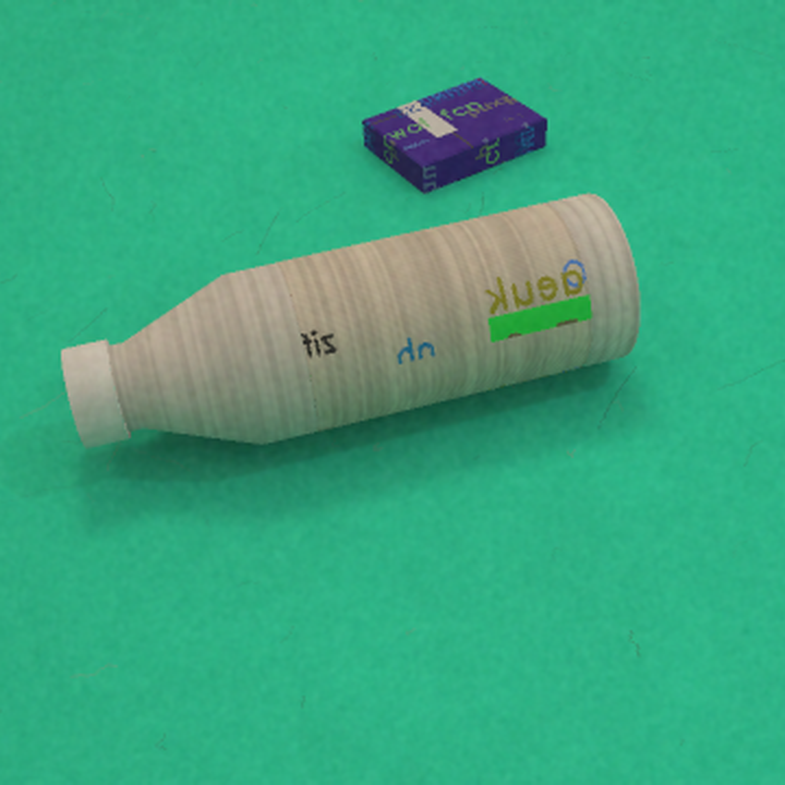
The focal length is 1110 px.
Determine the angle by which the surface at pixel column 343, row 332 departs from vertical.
Approximately 42 degrees
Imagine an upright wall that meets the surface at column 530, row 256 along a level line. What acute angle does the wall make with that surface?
Approximately 63 degrees
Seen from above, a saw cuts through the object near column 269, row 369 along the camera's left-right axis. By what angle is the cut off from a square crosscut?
Approximately 77 degrees
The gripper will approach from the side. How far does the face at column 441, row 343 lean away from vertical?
Approximately 21 degrees
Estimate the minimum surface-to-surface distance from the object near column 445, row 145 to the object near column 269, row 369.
Approximately 3.1 inches
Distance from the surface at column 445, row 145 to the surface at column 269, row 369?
Approximately 6.7 inches
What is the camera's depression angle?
Approximately 42 degrees
